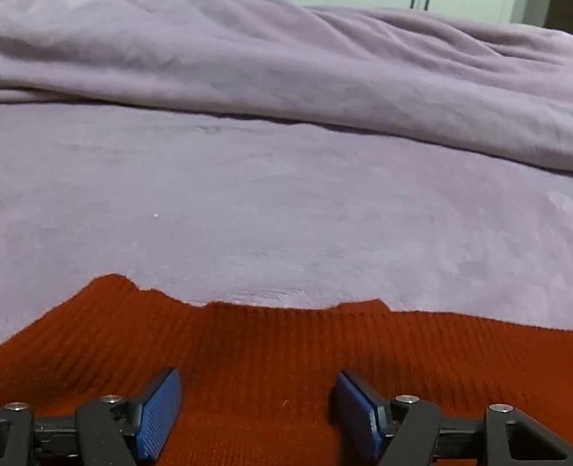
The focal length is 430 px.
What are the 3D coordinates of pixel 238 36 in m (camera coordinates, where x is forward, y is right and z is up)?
(0.540, -0.060, 0.267)

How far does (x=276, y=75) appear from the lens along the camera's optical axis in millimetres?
448

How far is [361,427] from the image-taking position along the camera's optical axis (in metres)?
0.107

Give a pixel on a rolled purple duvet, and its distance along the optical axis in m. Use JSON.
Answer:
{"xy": [253, 63], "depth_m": 0.450}

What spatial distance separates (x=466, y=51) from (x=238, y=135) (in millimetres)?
475

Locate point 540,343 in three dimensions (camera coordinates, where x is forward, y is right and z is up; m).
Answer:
(0.171, 0.119, -0.048)

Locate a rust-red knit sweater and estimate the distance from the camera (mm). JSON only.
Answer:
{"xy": [282, 346], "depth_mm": 153}

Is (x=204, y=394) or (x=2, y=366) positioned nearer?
(x=2, y=366)

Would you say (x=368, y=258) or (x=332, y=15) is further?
(x=332, y=15)

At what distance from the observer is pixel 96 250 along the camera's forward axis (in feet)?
0.734

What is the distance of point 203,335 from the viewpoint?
0.154 meters

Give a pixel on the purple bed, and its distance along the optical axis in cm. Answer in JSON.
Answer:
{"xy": [194, 196], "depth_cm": 29.2}

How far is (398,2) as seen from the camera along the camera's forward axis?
165.1cm

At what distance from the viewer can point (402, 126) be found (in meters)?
0.462

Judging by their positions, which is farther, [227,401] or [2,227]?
[2,227]

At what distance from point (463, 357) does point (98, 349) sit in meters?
0.140

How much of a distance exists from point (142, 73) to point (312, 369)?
411 mm

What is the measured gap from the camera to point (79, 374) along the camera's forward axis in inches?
4.82

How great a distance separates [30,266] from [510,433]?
0.226 m

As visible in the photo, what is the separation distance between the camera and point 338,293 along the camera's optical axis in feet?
0.740
